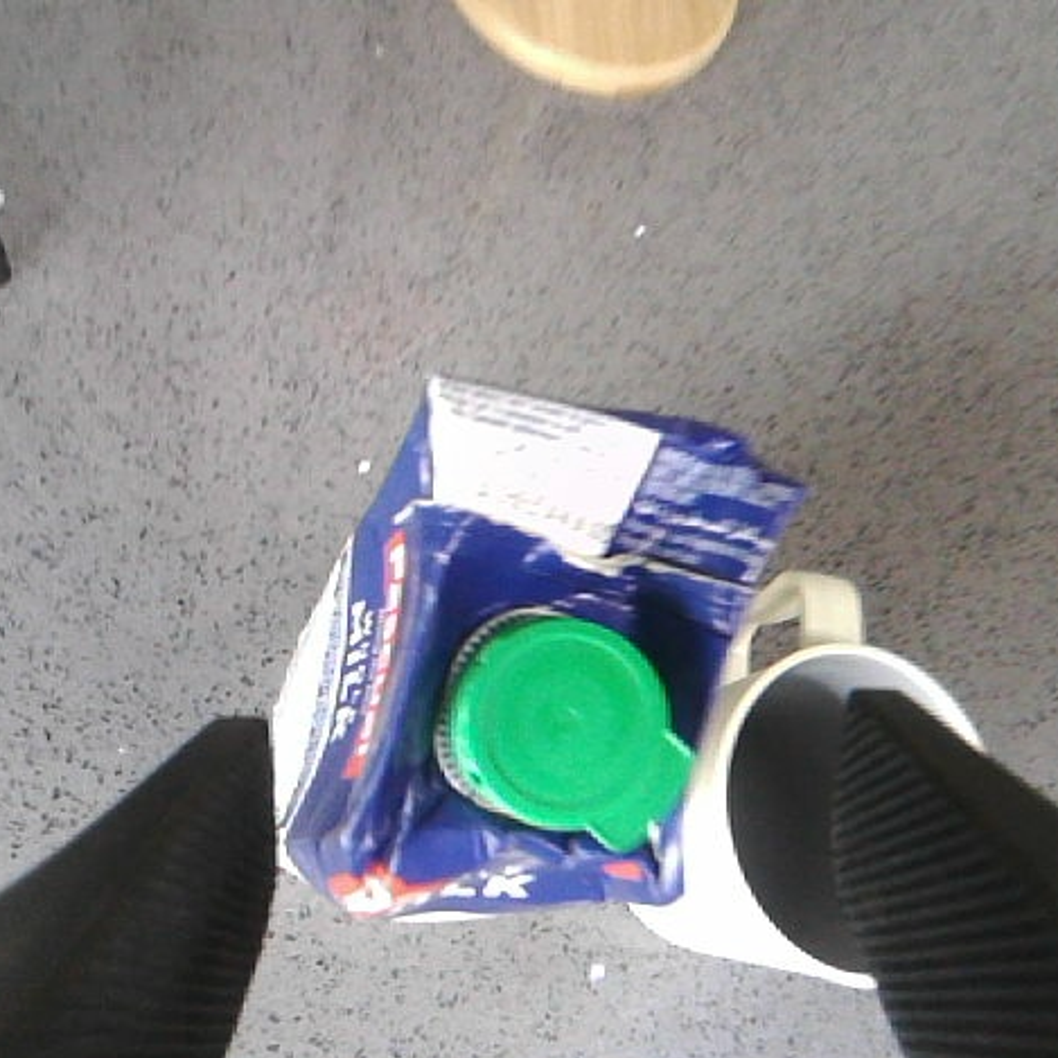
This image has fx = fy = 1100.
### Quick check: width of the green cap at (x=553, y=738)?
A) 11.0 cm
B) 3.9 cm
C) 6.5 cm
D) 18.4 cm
B) 3.9 cm

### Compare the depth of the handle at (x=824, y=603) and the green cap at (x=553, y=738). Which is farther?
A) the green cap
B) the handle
B) the handle

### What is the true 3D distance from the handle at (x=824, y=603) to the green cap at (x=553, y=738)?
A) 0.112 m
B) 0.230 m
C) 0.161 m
C) 0.161 m

